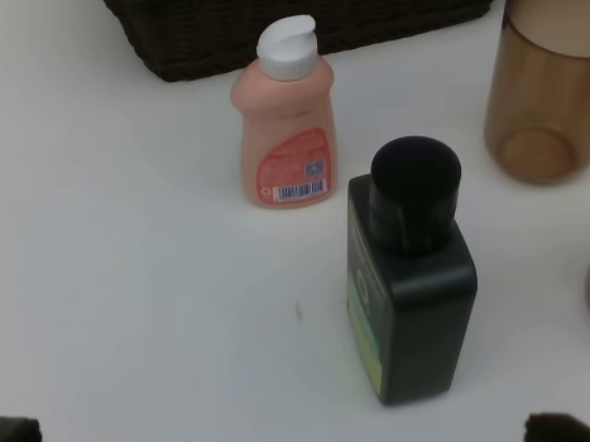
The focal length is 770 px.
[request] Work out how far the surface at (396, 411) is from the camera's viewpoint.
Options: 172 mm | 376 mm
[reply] 376 mm
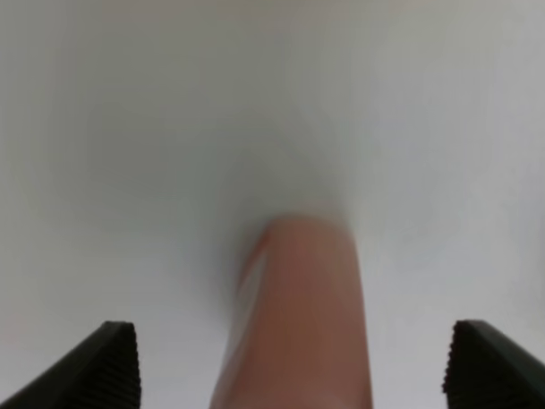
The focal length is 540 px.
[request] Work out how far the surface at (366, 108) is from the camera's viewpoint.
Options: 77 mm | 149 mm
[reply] 149 mm
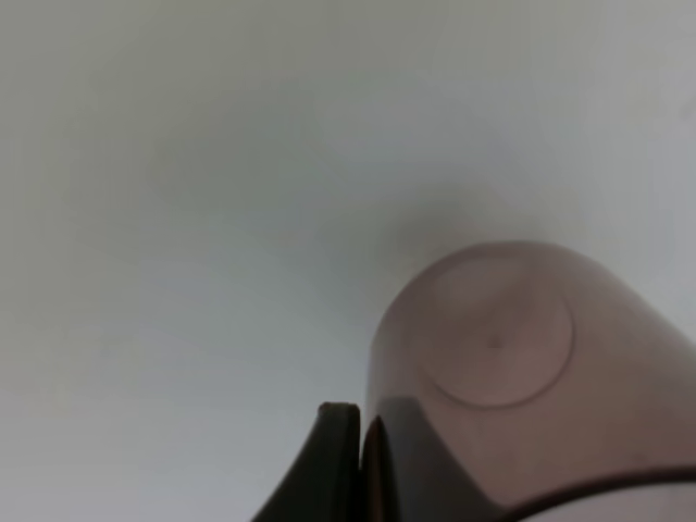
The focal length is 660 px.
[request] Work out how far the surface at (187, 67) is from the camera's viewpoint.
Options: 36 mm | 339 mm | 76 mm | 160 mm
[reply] 160 mm
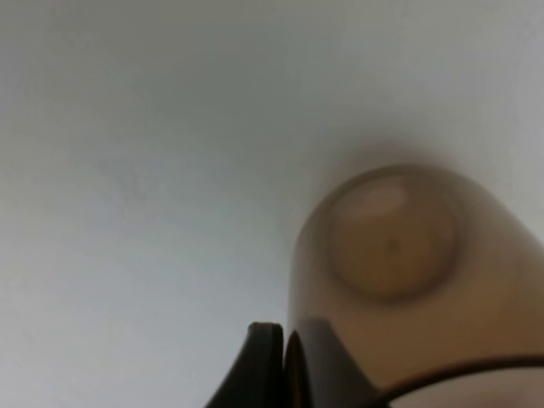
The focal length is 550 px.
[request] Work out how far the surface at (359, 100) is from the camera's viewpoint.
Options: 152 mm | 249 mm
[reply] 152 mm
